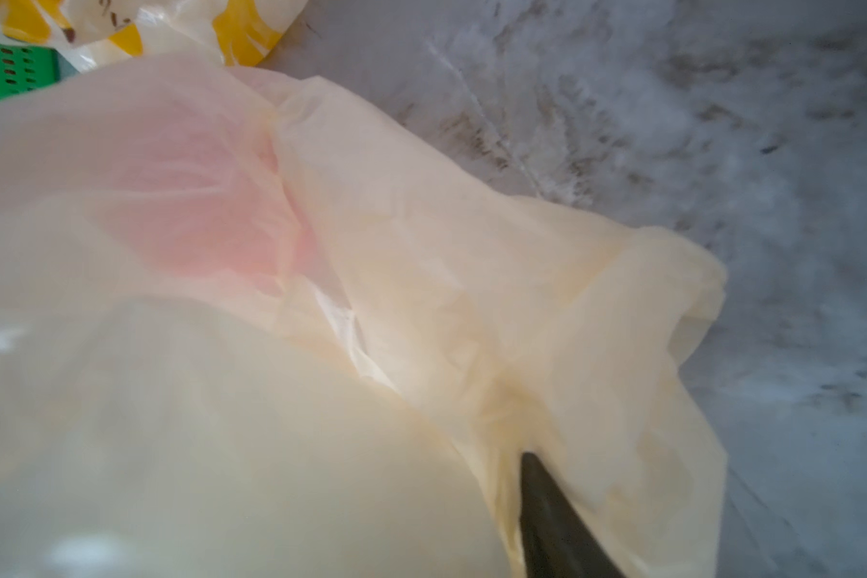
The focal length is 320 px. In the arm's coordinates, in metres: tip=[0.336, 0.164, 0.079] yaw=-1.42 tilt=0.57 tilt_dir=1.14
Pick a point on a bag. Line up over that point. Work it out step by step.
Bag: at (100, 32)
Spot straight below the gripper: (510, 386)
Offset right in the image ≈ -0.171 m
Offset up in the image ≈ 0.145 m
Image right, in the arm's axes = (cos(yaw), sin(yaw)) = (cos(-1.42), sin(-1.42)) = (0.150, -0.989)
Image up, in the arm's axes = (-sin(yaw), cos(yaw)) = (0.989, 0.150)
Move = offset right × image right + offset up × image up = -0.171 × (0.150, -0.989) + 0.145 × (0.989, 0.150) = (0.118, 0.191) m
Target = tip + move = (0.336, 0.164) + (0.118, 0.191) = (0.454, 0.355) m
Length of the move = √(0.118² + 0.191²) = 0.225 m
Lined up already (within 0.02 m)? 0.225 ≥ 0.02, so no
